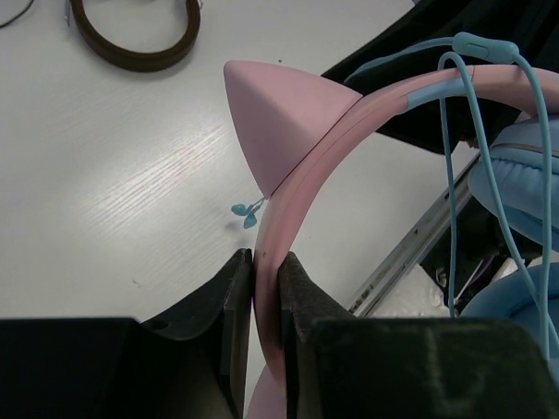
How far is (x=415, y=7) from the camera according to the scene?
0.206m

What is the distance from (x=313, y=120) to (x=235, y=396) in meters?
0.084

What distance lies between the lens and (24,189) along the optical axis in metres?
0.372

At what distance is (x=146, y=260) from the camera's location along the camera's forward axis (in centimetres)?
39.4

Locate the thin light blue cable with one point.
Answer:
(451,177)

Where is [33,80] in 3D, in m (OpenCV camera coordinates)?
(-0.276, -0.145, 0.405)

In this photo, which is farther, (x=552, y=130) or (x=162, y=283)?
(x=162, y=283)

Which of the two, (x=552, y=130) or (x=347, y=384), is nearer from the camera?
(x=347, y=384)

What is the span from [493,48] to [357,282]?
0.385 metres

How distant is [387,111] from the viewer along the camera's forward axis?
0.378 ft

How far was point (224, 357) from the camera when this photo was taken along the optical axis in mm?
75

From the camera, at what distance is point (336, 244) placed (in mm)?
480

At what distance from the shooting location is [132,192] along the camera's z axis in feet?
1.342

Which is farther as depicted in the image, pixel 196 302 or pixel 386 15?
pixel 386 15

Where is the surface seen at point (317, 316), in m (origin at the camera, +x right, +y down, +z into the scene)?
(0.008, 0.024, 0.080)

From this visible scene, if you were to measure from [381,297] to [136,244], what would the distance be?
31.5 cm

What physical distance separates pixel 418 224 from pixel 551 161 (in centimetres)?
42.7

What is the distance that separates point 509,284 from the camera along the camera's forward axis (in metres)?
0.179

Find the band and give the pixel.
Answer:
(295, 175)
